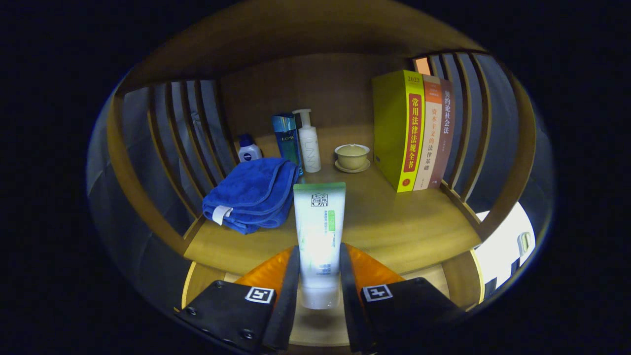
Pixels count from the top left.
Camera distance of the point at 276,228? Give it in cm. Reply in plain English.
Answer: 27.9 cm from the camera.
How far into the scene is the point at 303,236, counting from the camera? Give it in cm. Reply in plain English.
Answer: Approximately 11.9 cm.
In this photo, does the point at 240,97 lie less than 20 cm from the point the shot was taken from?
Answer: no
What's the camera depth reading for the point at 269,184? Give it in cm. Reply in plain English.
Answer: Roughly 28.8 cm.
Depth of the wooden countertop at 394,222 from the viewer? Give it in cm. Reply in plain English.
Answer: 25.7 cm.
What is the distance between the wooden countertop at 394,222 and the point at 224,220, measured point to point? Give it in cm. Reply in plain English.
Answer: The distance is about 32.9 cm.
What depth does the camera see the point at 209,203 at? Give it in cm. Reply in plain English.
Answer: I'd estimate 27.7 cm.
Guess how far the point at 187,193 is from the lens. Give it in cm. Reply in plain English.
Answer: The camera is 26.0 cm from the point at 187,193.
